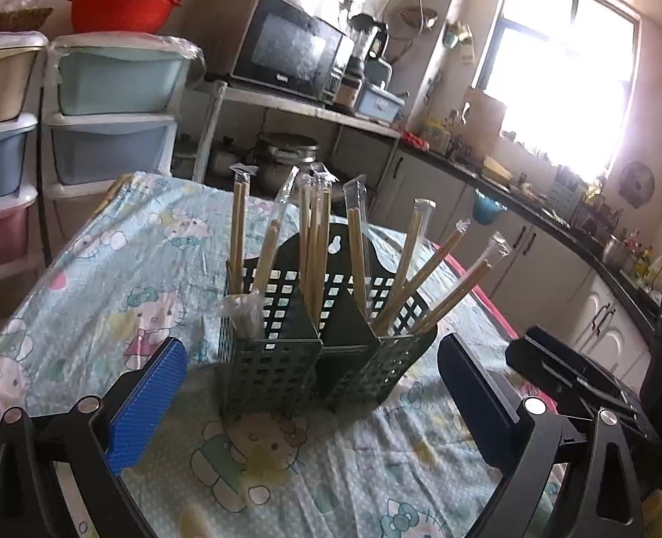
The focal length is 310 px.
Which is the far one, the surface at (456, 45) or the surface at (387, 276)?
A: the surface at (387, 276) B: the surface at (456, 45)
B
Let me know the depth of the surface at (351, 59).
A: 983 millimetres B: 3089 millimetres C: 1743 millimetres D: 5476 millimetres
A
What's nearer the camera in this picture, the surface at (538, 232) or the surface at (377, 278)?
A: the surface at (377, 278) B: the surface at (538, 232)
A
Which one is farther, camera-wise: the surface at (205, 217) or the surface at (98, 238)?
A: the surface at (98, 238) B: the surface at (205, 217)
B
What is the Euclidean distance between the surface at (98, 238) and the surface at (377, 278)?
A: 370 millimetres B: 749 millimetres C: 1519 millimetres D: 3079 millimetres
A
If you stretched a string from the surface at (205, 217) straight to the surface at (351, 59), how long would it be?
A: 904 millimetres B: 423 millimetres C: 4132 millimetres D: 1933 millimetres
A
